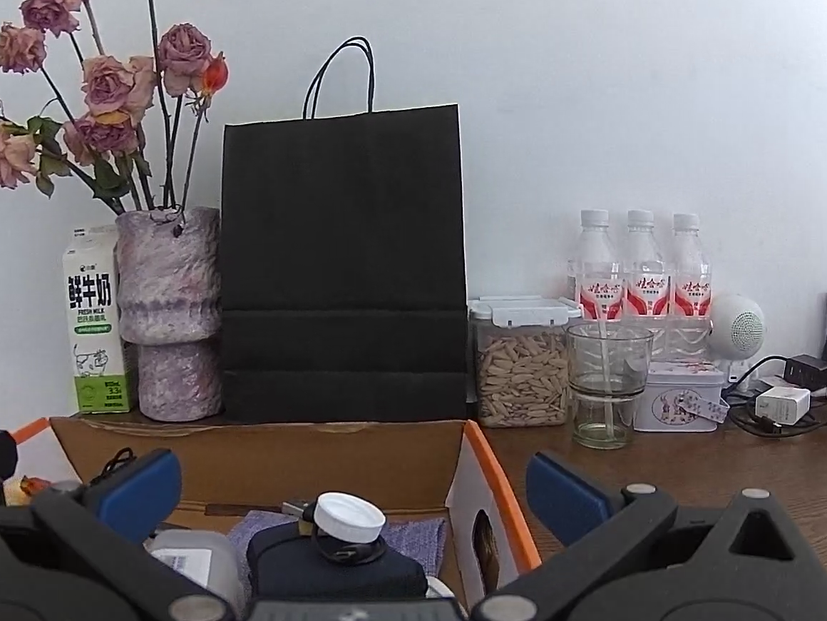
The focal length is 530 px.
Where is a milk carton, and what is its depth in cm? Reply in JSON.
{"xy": [103, 359], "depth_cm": 61.0}
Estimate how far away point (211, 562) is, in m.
0.203
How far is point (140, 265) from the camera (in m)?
0.550
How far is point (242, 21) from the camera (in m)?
0.607
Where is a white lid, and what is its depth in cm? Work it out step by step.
Location: (352, 519)
Edges: (316, 504), (380, 532)
Apparent size = √((380 - 316)² + (532 - 504)²) = 70 px
Physical size ≈ 3.0 cm
Distance = focal length × physical size / apparent size = 530 × 3.0 / 70 = 22.7 cm
